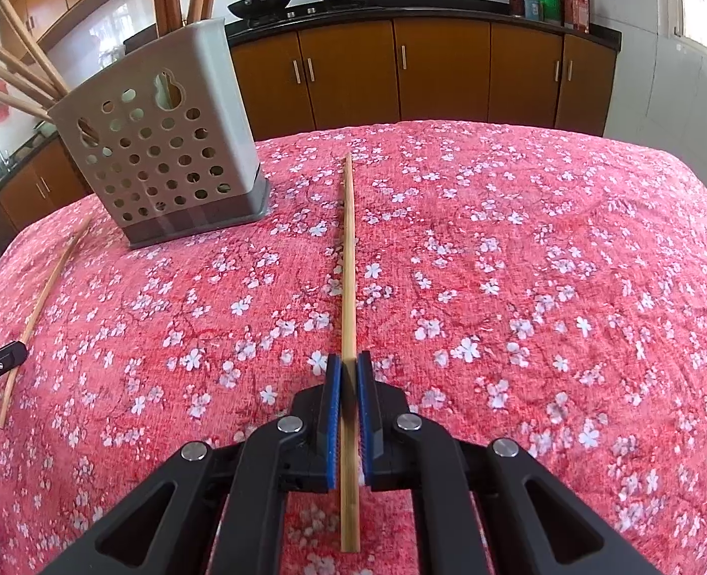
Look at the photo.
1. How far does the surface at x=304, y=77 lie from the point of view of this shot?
105.8 cm
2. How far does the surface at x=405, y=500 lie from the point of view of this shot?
9.1 cm
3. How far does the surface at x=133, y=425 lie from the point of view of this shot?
11.6 cm
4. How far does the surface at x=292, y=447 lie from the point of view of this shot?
7.3 cm
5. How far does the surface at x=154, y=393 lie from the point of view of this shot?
12.7 cm
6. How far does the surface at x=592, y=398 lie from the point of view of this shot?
10.0 cm
